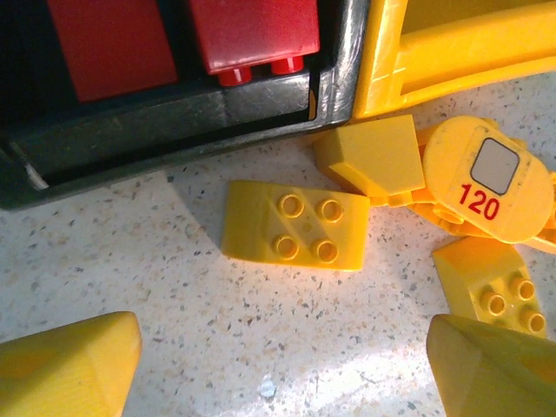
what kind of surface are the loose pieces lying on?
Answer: they're on a pale speckled surface that looks like stone or terrazzo.
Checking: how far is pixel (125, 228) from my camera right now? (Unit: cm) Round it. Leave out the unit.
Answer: 14
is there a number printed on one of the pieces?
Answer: yes, one of the yellow pieces has 120 printed on it in red.
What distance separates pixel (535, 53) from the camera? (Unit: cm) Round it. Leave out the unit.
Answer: 13
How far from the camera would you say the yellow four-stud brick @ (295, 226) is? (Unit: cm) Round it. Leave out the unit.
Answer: 13
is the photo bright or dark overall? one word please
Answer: bright
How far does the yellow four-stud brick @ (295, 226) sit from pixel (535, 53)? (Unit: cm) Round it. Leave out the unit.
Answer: 12
